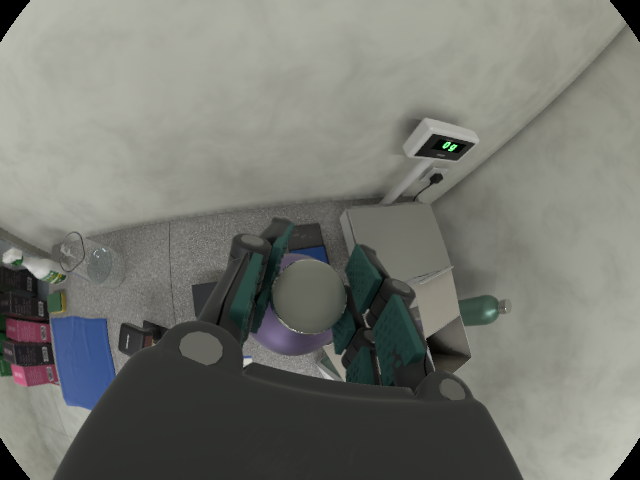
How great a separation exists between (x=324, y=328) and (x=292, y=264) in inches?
1.50

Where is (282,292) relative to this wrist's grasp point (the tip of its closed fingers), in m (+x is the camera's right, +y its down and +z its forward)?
(-0.015, 0.004, -0.013)

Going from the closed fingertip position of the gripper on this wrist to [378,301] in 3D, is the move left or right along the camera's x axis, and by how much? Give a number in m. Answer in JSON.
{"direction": "right", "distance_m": 0.030}

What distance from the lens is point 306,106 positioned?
0.352 m

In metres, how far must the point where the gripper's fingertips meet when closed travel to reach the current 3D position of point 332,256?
0.551

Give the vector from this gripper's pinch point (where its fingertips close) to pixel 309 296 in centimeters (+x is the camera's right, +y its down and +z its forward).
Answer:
(-0.1, 0.6, -1.1)

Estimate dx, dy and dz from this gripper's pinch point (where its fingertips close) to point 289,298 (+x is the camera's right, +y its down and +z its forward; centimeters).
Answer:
(-1.1, 0.7, -1.3)

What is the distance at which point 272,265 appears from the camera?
3.66 inches

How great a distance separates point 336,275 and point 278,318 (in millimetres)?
39

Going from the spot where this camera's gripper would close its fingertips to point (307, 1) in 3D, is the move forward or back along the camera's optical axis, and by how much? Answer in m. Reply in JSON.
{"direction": "forward", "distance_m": 0.040}

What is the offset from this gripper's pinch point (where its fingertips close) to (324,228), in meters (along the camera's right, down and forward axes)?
(0.018, -0.059, 0.573)

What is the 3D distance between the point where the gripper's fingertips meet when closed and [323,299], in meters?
0.014

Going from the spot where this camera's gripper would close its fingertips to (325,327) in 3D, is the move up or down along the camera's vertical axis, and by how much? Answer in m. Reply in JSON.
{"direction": "down", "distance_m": 0.022}

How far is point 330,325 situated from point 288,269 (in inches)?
1.46

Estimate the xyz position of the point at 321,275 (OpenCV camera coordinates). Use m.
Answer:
(0.001, 0.019, 0.122)

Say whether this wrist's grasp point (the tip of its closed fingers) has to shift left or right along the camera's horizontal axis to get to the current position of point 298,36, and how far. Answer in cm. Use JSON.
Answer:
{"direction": "left", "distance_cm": 2.5}

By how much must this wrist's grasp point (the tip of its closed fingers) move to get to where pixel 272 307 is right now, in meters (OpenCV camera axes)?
(-0.021, 0.013, -0.010)

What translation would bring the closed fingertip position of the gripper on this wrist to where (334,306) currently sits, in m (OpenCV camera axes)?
(0.012, 0.012, -0.009)

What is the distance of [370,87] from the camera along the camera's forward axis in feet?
1.082

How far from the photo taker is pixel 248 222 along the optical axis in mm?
650
